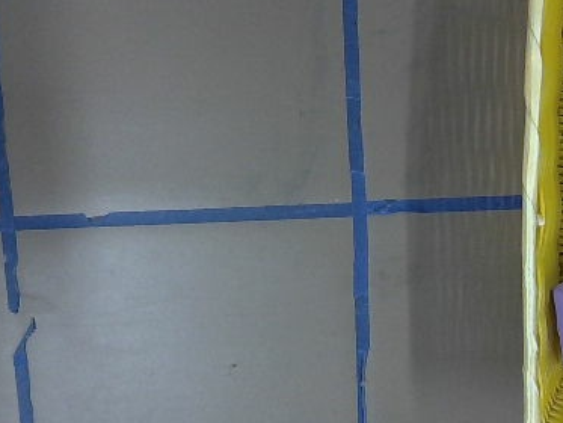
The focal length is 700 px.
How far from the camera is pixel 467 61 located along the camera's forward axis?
0.464 metres

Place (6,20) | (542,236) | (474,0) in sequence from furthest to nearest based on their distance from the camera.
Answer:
(6,20), (474,0), (542,236)

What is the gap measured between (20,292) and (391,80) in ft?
0.979

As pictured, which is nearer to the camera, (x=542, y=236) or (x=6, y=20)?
(x=542, y=236)

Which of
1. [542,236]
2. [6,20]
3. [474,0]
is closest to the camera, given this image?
[542,236]

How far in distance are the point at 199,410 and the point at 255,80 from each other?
237 millimetres

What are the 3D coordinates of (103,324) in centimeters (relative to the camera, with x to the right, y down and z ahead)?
(-12.5, 7.9, 51.0)

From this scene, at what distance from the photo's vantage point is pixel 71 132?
495 millimetres

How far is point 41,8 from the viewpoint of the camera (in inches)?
19.13

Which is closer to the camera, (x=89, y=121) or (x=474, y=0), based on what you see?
(x=474, y=0)

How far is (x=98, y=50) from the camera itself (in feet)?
1.594

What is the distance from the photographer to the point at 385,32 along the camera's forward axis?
18.35 inches

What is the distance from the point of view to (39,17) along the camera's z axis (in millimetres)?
487

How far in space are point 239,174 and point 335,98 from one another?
84mm

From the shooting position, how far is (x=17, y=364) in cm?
52.0

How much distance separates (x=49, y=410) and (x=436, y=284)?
29.2 centimetres

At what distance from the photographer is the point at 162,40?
481 millimetres

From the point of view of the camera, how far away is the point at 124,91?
48.8 centimetres

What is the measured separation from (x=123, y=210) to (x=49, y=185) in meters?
0.054

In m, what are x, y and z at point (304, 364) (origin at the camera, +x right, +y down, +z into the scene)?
(0.016, 0.109, 0.501)

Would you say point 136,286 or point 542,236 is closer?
point 542,236

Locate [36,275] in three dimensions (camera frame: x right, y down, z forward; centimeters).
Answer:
(-17.0, 4.5, 51.1)

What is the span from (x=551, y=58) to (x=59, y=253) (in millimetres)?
355
